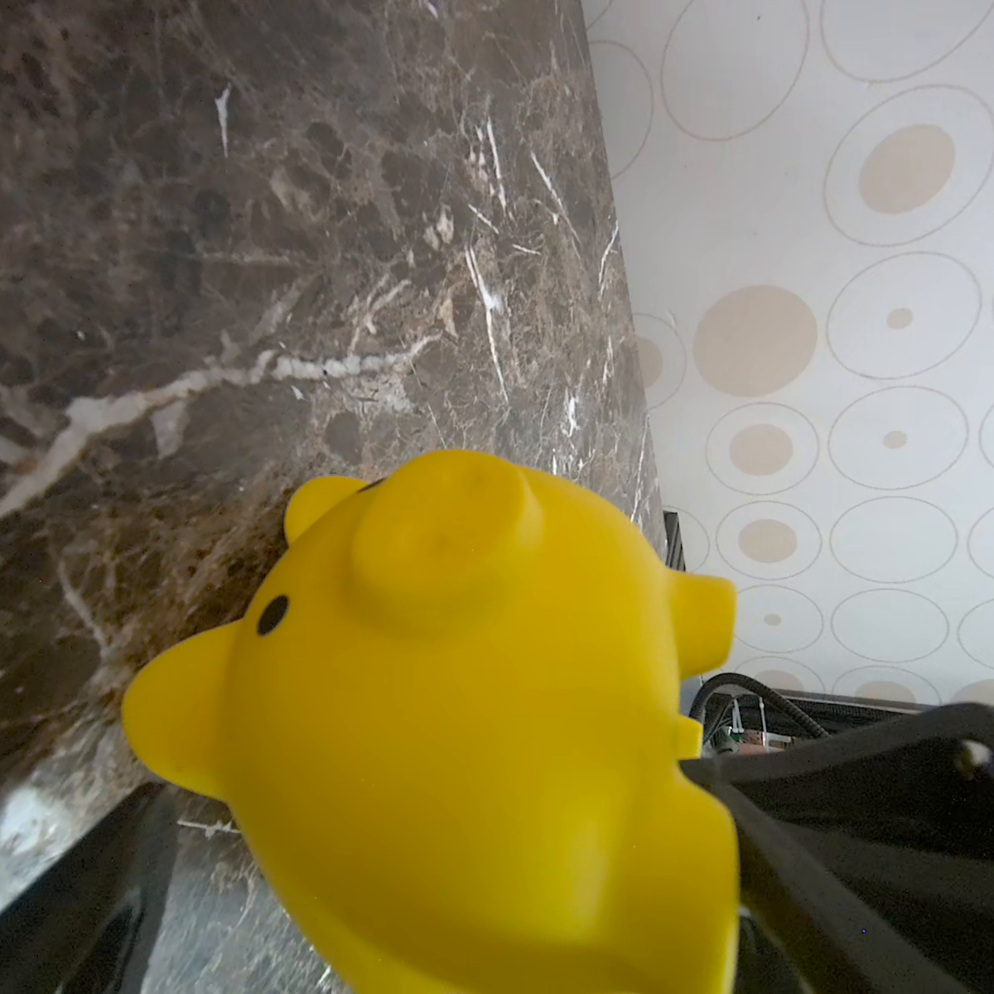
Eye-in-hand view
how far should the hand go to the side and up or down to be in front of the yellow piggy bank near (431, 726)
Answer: 0.0 inches left / 1.0 inches up.
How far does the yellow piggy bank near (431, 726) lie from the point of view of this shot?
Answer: 3.1 inches.
